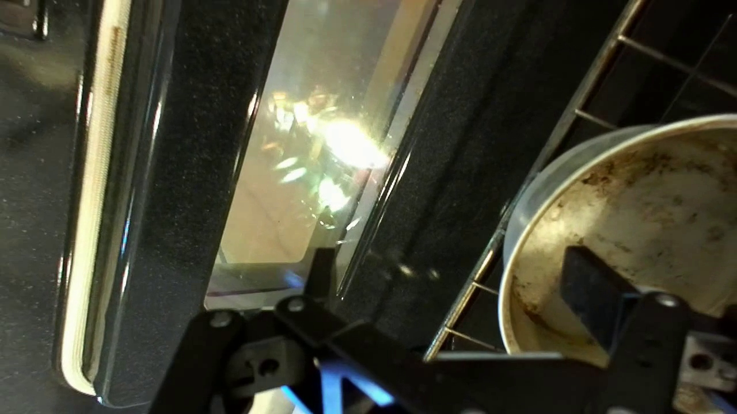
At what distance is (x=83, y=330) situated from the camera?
32.0cm

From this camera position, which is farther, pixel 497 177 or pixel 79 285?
pixel 497 177

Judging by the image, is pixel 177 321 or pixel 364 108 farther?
pixel 364 108

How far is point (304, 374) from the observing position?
0.117 meters

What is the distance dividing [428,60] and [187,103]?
189 mm

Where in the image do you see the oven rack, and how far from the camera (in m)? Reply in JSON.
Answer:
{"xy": [489, 248], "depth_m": 0.260}

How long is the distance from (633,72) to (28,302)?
0.590 metres

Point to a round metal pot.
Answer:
(645,230)

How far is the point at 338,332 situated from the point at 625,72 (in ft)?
1.606

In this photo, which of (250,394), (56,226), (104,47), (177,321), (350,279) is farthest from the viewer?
(350,279)

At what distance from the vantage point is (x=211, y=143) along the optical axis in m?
0.264

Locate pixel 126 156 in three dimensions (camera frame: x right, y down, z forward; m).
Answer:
(-0.151, -0.033, 0.261)

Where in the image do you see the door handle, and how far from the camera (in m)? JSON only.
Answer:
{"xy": [98, 190], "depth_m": 0.272}

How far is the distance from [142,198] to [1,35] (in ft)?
0.350

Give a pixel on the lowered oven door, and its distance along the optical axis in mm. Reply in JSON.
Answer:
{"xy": [460, 173], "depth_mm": 414}

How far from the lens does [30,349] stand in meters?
0.323

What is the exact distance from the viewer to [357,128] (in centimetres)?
37.9

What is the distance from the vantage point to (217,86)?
248 mm

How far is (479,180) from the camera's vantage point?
0.435m

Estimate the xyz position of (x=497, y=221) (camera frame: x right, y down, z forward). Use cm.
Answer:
(14.7, 1.3, 49.5)

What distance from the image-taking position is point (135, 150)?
0.836 feet
